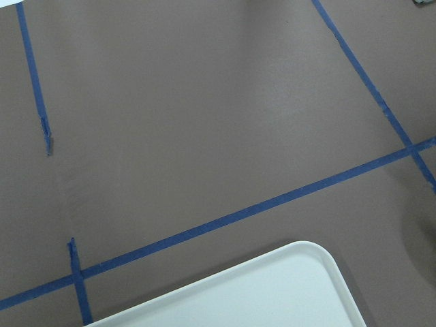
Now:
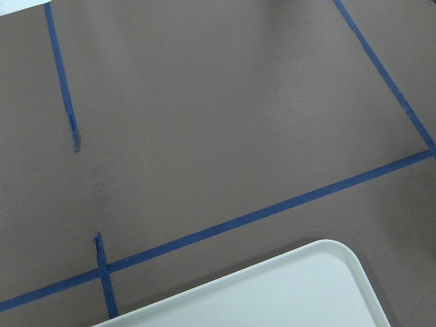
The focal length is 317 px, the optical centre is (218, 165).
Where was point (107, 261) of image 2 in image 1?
[81, 267]
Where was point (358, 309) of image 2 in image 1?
[335, 310]
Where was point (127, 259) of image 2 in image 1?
[101, 264]
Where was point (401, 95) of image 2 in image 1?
[378, 93]
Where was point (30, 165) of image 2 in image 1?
[2, 169]
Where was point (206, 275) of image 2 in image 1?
[182, 279]
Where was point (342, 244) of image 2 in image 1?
[318, 245]
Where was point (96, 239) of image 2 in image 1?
[69, 244]
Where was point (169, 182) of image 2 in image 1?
[145, 185]
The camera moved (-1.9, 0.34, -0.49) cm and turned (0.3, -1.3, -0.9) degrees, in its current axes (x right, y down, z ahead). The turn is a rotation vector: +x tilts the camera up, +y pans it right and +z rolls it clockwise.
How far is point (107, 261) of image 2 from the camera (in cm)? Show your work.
Match in image 1: (81, 267)
Lens distortion: small
With the camera's turn undone = (81, 267) rotated by (-0.3, 1.3, 0.9) degrees = (88, 266)
Shift in x = 88 - 107 = -19 px
Pixels from centre = 88 - 218 = -130 px
Depth = (focal length * move right - pixels from centre * move ahead) / shift = (317 * (-1.9) - (-130) * (-0.49)) / (-19) = (-602.3 - 63.7) / (-19) = -666 / (-19) = 35.1 cm
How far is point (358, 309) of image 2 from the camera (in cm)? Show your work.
Match in image 1: (335, 310)
Lens distortion: small
With the camera's turn undone = (335, 310) rotated by (-0.3, 1.3, 0.9) degrees = (341, 315)
Shift in x = 341 - 358 = -17 px
Pixels from centre = 341 - 218 = 123 px
Depth = (focal length * move right - pixels from centre * move ahead) / shift = (317 * (-1.9) - 123 * (-0.49)) / (-17) = (-602.3 - (-60.27)) / (-17) = -542.03 / (-17) = 31.9 cm
